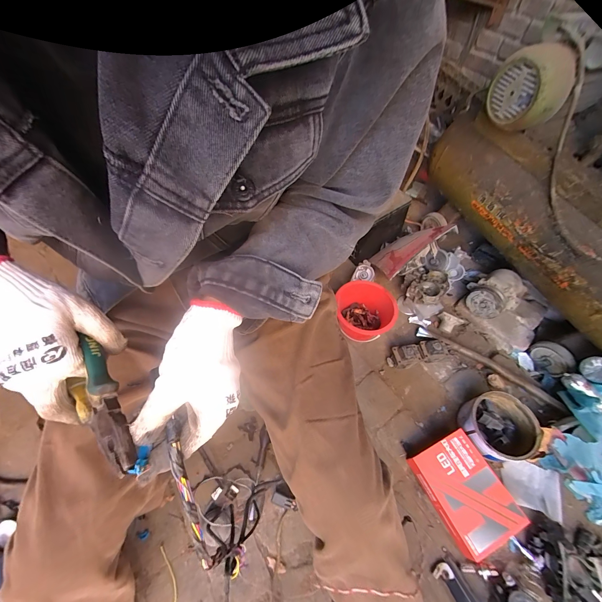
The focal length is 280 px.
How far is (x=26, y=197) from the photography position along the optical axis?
17.1 centimetres

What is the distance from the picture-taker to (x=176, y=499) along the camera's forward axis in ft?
2.187

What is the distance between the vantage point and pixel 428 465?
66.6 centimetres

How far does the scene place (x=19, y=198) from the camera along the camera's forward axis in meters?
0.170

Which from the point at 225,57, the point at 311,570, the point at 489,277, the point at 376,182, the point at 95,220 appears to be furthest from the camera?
the point at 489,277

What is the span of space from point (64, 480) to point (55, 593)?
11.5 cm

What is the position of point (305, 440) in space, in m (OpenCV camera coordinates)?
(0.006, 0.176, 0.355)

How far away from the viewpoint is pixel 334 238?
31.3 centimetres

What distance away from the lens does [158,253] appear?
196 millimetres

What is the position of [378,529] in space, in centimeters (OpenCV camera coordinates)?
(9.3, 27.3, 33.5)

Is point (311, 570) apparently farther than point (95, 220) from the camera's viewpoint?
Yes

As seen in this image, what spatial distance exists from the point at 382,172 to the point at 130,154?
0.210m

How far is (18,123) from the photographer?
0.153 metres

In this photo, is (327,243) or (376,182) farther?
(327,243)

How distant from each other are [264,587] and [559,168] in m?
1.111

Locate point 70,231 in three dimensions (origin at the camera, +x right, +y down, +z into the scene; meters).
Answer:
(-0.161, -0.049, 0.196)

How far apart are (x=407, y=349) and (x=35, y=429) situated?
1040mm

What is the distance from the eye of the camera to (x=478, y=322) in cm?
90.7

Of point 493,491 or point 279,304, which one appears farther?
point 493,491

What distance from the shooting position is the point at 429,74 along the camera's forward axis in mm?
221

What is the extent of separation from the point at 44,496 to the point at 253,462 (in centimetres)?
45.1

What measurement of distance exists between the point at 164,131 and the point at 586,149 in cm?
87.0

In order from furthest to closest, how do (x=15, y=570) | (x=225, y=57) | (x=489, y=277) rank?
(x=489, y=277)
(x=15, y=570)
(x=225, y=57)
